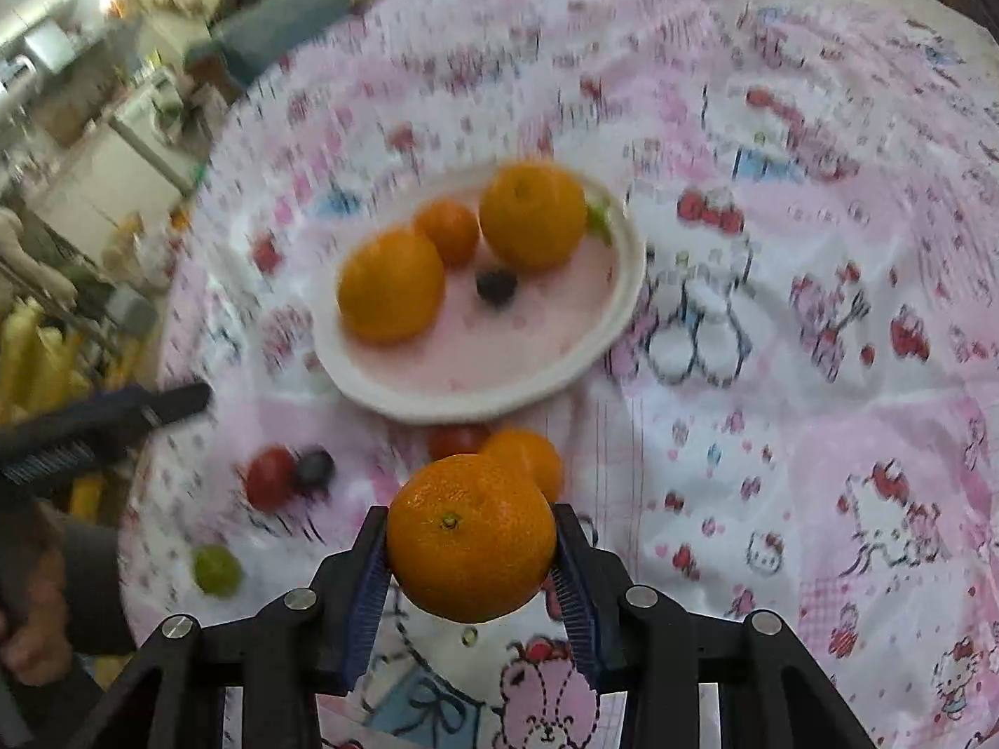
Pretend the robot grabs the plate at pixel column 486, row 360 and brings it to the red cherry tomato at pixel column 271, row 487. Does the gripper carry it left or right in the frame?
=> left
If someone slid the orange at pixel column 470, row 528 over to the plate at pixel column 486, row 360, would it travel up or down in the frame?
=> up
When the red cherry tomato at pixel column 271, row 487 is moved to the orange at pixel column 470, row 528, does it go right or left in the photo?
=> right
